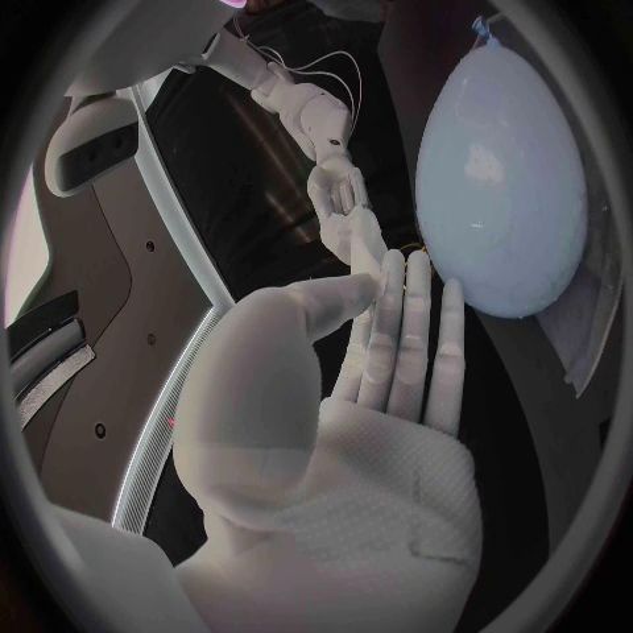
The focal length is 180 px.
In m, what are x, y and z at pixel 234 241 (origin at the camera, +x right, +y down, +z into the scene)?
(-0.700, -0.504, 1.333)

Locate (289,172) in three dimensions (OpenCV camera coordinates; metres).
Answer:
(-0.189, -0.759, 1.006)

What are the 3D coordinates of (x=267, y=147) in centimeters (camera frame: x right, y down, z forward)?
(-33.1, -88.1, 92.3)

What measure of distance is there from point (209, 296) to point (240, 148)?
986mm

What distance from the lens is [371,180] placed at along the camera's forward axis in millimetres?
954

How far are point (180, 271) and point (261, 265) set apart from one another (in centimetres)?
67.6

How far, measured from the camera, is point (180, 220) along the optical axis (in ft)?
3.680

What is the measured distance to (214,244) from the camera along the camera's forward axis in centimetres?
136.0

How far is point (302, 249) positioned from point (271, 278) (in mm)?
367

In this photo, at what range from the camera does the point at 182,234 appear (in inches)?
45.19

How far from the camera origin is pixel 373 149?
0.844 meters

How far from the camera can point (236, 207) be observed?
3.860ft

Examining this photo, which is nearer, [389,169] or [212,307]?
[389,169]

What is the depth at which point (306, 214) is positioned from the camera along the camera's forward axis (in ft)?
3.794

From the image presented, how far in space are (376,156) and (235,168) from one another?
0.945 m

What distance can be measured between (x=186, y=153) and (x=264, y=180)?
0.703m

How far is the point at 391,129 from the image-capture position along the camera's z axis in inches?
29.58

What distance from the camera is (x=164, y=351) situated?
3.106ft

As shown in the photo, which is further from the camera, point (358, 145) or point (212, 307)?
point (212, 307)

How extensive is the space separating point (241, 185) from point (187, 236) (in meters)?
0.592

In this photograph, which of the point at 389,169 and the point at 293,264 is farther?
the point at 293,264
